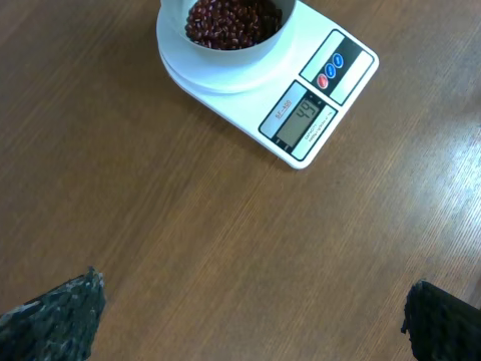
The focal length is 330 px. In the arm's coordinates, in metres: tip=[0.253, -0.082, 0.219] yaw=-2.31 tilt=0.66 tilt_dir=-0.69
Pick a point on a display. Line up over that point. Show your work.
Display: pixel (303, 116)
Going straight down, the gripper lands at: (268, 262)
Gap right in the picture ≈ 0.034 m
Gap up in the picture ≈ 0.145 m
Picture right, in the arm's axes = (cos(yaw), sin(yaw)) = (cos(-2.31), sin(-2.31)) = (-0.674, -0.739)
Picture up, in the arm's axes = (-sin(yaw), cos(yaw)) = (0.739, -0.674)
Move = gap right × picture right + gap up × picture up = 0.034 × (-0.674, -0.739) + 0.145 × (0.739, -0.674) = (0.084, -0.123) m
New position = tip + move = (0.253, -0.082) + (0.084, -0.123) = (0.337, -0.205) m
Distance to move = √(0.084² + (-0.123)²) = 0.149 m
Already lined up (within 0.02 m)? 0.149 ≥ 0.02, so no
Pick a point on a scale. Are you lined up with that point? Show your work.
Scale: pixel (285, 96)
Going straight down, the gripper lands at: (268, 262)
Gap right in the picture ≈ 0.017 m
Gap up in the picture ≈ 0.164 m
Picture right, in the arm's axes = (cos(yaw), sin(yaw)) = (cos(-2.31), sin(-2.31)) = (-0.674, -0.739)
Picture up, in the arm's axes = (-sin(yaw), cos(yaw)) = (0.739, -0.674)
Move = gap right × picture right + gap up × picture up = 0.017 × (-0.674, -0.739) + 0.164 × (0.739, -0.674) = (0.110, -0.123) m
New position = tip + move = (0.253, -0.082) + (0.110, -0.123) = (0.363, -0.205) m
Distance to move = √(0.110² + (-0.123)²) = 0.165 m
Lined up (within 0.02 m)? 0.165 ≥ 0.02, so no
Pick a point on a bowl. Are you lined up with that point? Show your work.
Bowl: pixel (254, 51)
Going straight down, the gripper lands at: (268, 262)
Gap right in the picture ≈ -0.013 m
Gap up in the picture ≈ 0.183 m
Picture right, in the arm's axes = (cos(yaw), sin(yaw)) = (cos(-2.31), sin(-2.31)) = (-0.674, -0.739)
Picture up, in the arm's axes = (-sin(yaw), cos(yaw)) = (0.739, -0.674)
Move = gap right × picture right + gap up × picture up = -0.013 × (-0.674, -0.739) + 0.183 × (0.739, -0.674) = (0.144, -0.114) m
New position = tip + move = (0.253, -0.082) + (0.144, -0.114) = (0.397, -0.196) m
Distance to move = √(0.144² + (-0.114)²) = 0.184 m
Lined up (within 0.02 m)? 0.184 ≥ 0.02, so no
